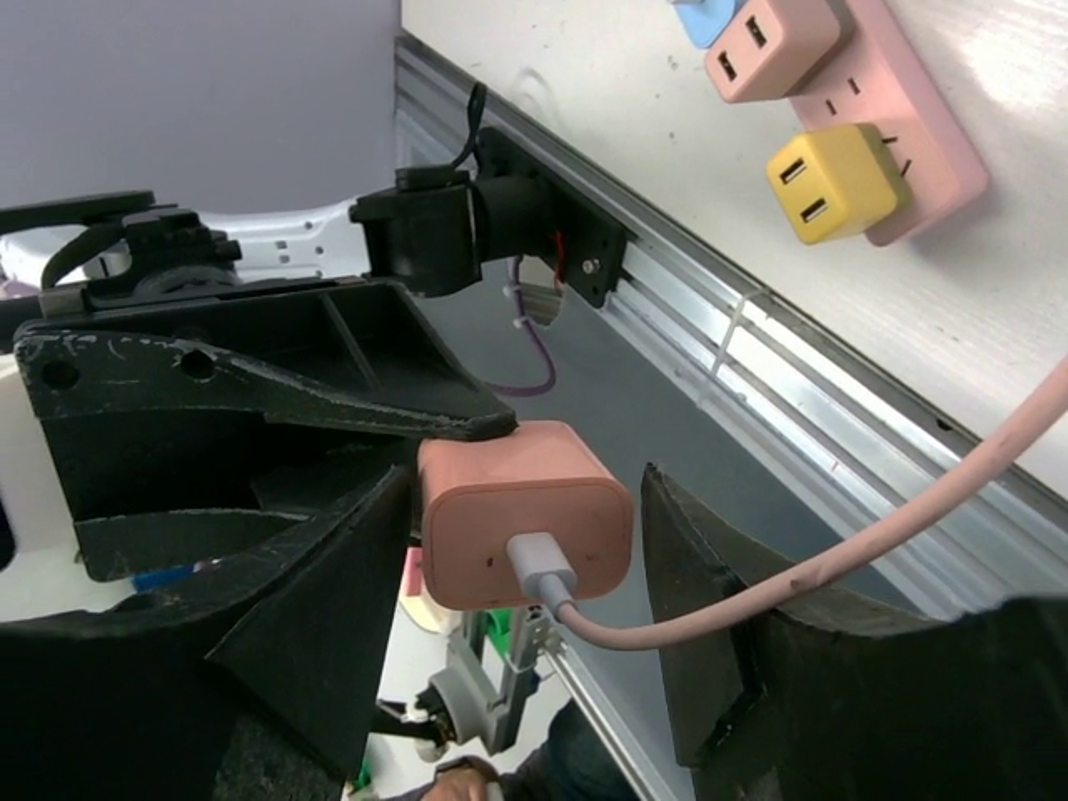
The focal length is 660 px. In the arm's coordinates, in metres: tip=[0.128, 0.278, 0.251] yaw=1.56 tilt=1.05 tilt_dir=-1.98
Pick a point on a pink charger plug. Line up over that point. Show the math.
Pink charger plug: at (536, 479)
Going straight down, the gripper lands at: (1051, 279)
Error right in the image ≈ 0.016 m (measured in the arm's xy plane; from this camera angle, the point appears left of the landing spot)
Error up in the image ≈ 0.012 m (measured in the arm's xy plane; from this camera angle, the point appears below the landing spot)
Image right, in the arm's axes = (cos(yaw), sin(yaw)) = (cos(1.56), sin(1.56)) = (0.011, 1.000)
Image up, in the arm's axes = (-sin(yaw), cos(yaw)) = (-1.000, 0.011)
Move = error right · image right + error up · image up = 0.016 · (0.011, 1.000) + 0.012 · (-1.000, 0.011) = (-0.012, 0.016) m
New position = tip + move = (0.128, 0.278) + (-0.012, 0.016) = (0.116, 0.294) m
Length of the move = √((-0.012)² + 0.016²) = 0.02000 m
Lined up before the move (within 0.02 m)? 0.02000 ≥ 0.02, so no
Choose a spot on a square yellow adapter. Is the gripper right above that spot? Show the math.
Square yellow adapter: at (836, 179)
Going straight down, the gripper lands at: (1051, 279)
Error right in the image ≈ -0.056 m
Error up in the image ≈ 0.036 m
Image right, in the arm's axes = (cos(yaw), sin(yaw)) = (cos(1.56), sin(1.56)) = (0.011, 1.000)
Image up, in the arm's axes = (-sin(yaw), cos(yaw)) = (-1.000, 0.011)
Move = error right · image right + error up · image up = -0.056 · (0.011, 1.000) + 0.036 · (-1.000, 0.011) = (-0.037, -0.056) m
New position = tip + move = (0.128, 0.278) + (-0.037, -0.056) = (0.091, 0.222) m
Length of the move = √((-0.037)² + (-0.056)²) = 0.067 m
Lined up (within 0.02 m)? 0.067 ≥ 0.02, so no
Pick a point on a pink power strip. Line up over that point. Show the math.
Pink power strip: at (876, 82)
Going straight down, the gripper lands at: (1051, 279)
Error right in the image ≈ -0.075 m
Error up in the image ≈ 0.067 m
Image right, in the arm's axes = (cos(yaw), sin(yaw)) = (cos(1.56), sin(1.56)) = (0.011, 1.000)
Image up, in the arm's axes = (-sin(yaw), cos(yaw)) = (-1.000, 0.011)
Move = error right · image right + error up · image up = -0.075 · (0.011, 1.000) + 0.067 · (-1.000, 0.011) = (-0.068, -0.074) m
New position = tip + move = (0.128, 0.278) + (-0.068, -0.074) = (0.060, 0.204) m
Length of the move = √((-0.068)² + (-0.074)²) = 0.100 m
Lined up before the move (within 0.02 m)? 0.100 ≥ 0.02, so no
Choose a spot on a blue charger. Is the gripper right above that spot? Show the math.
Blue charger: at (710, 25)
Going straight down, the gripper lands at: (1051, 279)
Error right in the image ≈ -0.128 m
Error up in the image ≈ 0.087 m
Image right, in the arm's axes = (cos(yaw), sin(yaw)) = (cos(1.56), sin(1.56)) = (0.011, 1.000)
Image up, in the arm's axes = (-sin(yaw), cos(yaw)) = (-1.000, 0.011)
Move = error right · image right + error up · image up = -0.128 · (0.011, 1.000) + 0.087 · (-1.000, 0.011) = (-0.088, -0.127) m
New position = tip + move = (0.128, 0.278) + (-0.088, -0.127) = (0.040, 0.151) m
Length of the move = √((-0.088)² + (-0.127)²) = 0.155 m
Lined up (within 0.02 m)? 0.155 ≥ 0.02, so no
